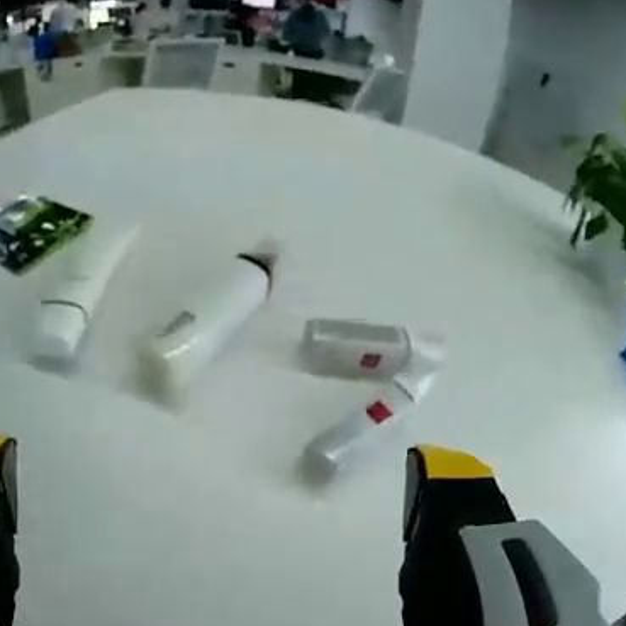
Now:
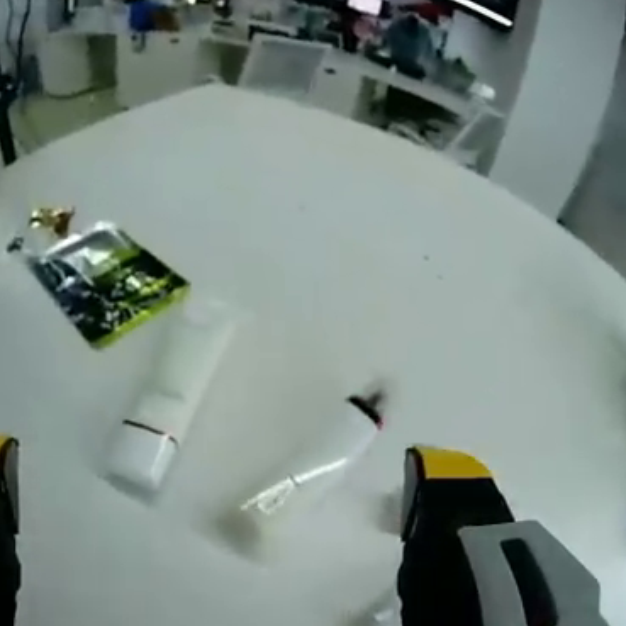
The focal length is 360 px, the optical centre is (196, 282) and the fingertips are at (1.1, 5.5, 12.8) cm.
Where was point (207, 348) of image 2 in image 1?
[112, 244]
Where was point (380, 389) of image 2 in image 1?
[271, 250]
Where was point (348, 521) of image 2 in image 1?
[259, 363]
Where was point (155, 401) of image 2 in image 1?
[67, 285]
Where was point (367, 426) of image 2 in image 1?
[257, 275]
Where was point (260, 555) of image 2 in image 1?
[173, 396]
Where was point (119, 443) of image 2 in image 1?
[38, 322]
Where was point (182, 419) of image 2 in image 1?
[91, 295]
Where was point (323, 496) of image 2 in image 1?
[226, 338]
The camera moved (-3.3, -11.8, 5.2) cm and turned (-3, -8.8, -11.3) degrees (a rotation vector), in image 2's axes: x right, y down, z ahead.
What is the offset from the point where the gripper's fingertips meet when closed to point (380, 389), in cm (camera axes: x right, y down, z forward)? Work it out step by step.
In image 1: (271, 250)
Lens distortion: too large to triangulate
Depth ≈ 25.7 cm
Right of the camera ≈ 15.0 cm
Down from the camera ≈ 8.8 cm
Offset = (right, down, depth) - fingertips = (15.0, 8.8, 25.7) - (1.1, 5.5, 12.8) = (13.9, 3.3, 12.9) cm
Between the fingers? no
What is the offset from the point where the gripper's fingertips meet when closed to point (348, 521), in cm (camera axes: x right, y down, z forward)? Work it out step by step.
In image 1: (259, 363)
Lens distortion: too large to triangulate
Depth ≈ 20.7 cm
Right of the camera ≈ 11.3 cm
Down from the camera ≈ 17.9 cm
Offset = (right, down, depth) - fingertips = (11.3, 17.9, 20.7) - (1.1, 5.5, 12.8) = (10.2, 12.4, 7.9) cm
Between the fingers? no
